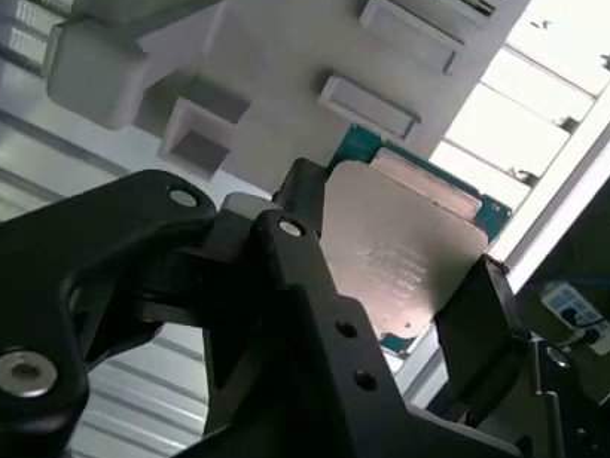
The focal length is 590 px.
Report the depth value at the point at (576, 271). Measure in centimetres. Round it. 127 cm
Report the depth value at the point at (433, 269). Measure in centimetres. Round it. 14 cm
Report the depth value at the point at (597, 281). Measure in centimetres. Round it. 126 cm
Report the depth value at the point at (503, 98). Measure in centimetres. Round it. 34 cm
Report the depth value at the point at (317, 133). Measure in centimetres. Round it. 36 cm
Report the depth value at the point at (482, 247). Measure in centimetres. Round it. 14 cm
